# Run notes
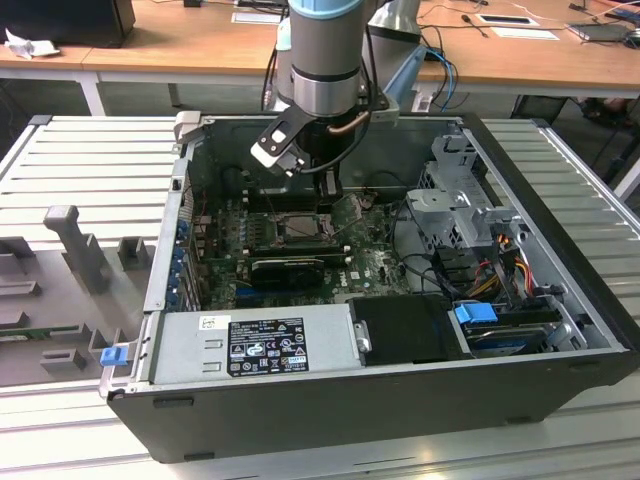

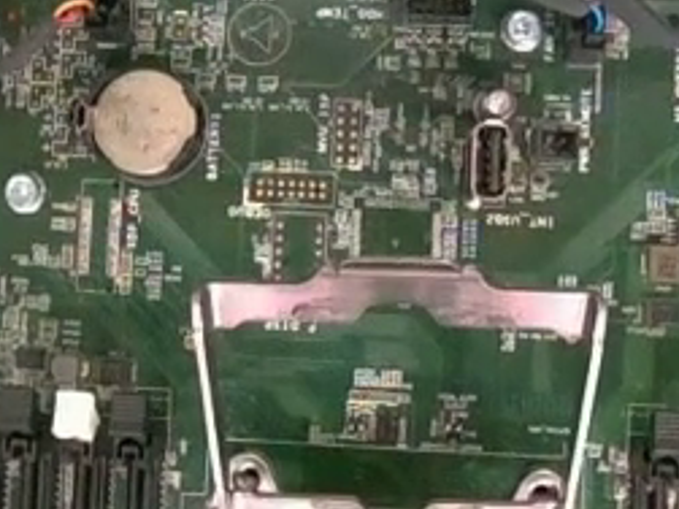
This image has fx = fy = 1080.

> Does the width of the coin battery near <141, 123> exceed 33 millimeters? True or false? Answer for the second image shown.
False.
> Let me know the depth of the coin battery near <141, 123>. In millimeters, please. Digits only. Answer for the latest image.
202
